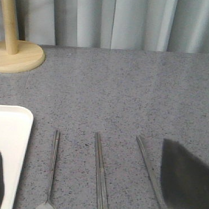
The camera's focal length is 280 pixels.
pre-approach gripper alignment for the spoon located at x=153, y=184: Right: 9 centimetres / down: 17 centimetres
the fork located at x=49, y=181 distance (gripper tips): 26 centimetres
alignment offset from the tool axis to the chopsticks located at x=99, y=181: Right: 2 centimetres / down: 17 centimetres
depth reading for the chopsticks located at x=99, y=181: 37 centimetres
